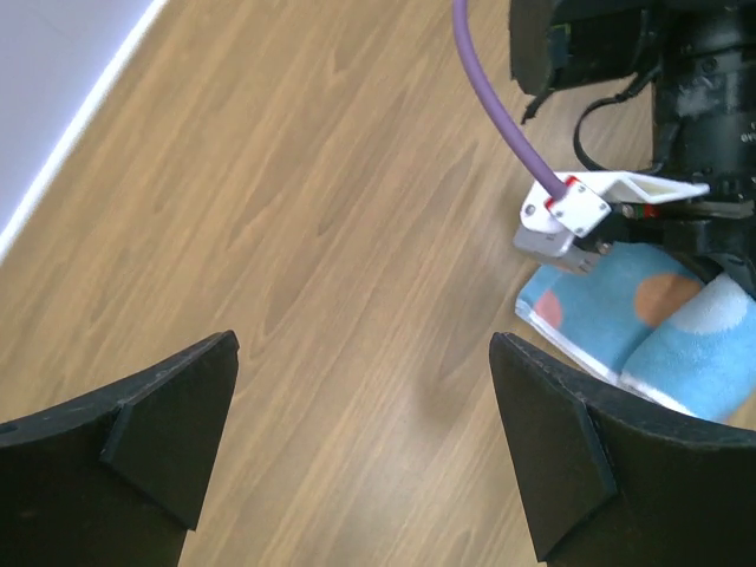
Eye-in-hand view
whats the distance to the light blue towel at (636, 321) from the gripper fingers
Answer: 0.25 meters
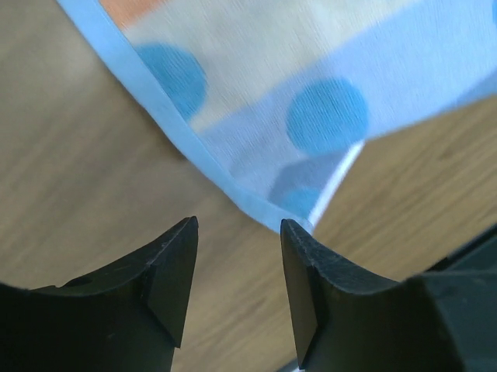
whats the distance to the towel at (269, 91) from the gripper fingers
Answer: 0.08 meters
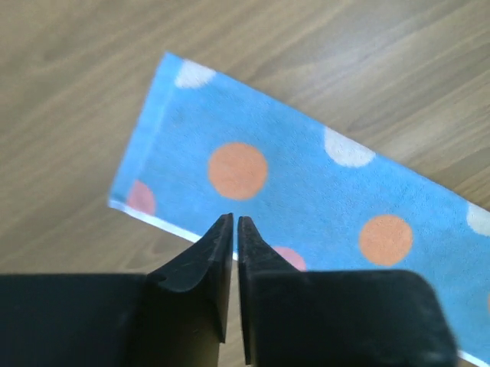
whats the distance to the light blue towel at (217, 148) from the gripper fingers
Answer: 0.09 meters
